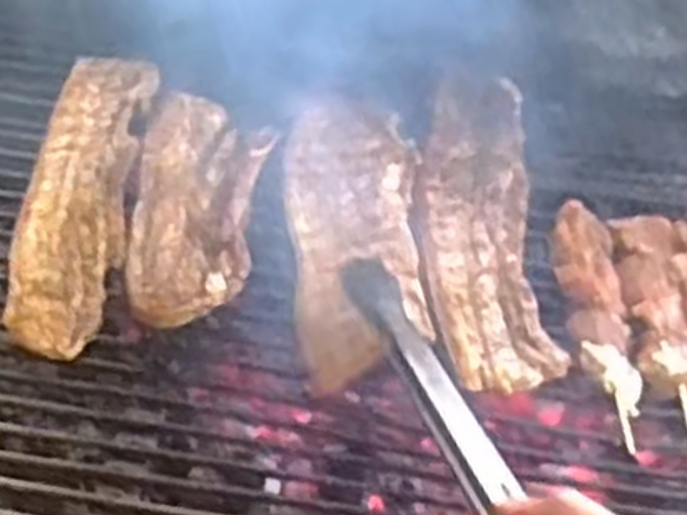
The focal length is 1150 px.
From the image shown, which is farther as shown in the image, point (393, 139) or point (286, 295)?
point (393, 139)

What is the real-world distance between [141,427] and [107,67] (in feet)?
1.056

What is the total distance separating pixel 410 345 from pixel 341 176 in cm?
18.7

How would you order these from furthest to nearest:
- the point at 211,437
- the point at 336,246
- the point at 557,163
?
the point at 557,163 > the point at 336,246 > the point at 211,437

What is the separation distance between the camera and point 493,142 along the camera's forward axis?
2.777ft

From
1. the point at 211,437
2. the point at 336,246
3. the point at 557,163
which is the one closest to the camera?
the point at 211,437

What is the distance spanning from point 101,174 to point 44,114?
3.98 inches

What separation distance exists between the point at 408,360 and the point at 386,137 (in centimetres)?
23.5

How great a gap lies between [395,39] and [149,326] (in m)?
0.287

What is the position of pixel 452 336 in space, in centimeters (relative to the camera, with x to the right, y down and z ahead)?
(6.6, 4.9, 72.3)

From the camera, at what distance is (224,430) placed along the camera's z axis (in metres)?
0.681

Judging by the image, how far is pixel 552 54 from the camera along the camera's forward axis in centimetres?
86.2

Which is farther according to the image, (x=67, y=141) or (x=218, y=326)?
(x=67, y=141)

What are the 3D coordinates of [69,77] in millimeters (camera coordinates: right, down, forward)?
(-211, -138, 879)

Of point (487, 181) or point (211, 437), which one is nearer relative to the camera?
point (211, 437)

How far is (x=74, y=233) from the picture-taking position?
76.9 centimetres

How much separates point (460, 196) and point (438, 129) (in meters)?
0.067

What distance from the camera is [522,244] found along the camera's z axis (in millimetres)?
785

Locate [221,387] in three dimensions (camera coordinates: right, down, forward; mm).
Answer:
(-75, 79, 701)

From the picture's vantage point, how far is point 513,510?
0.536 meters

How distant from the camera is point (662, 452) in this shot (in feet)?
2.501

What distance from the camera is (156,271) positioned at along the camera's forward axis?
74.9cm

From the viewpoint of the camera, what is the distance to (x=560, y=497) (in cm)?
52.4
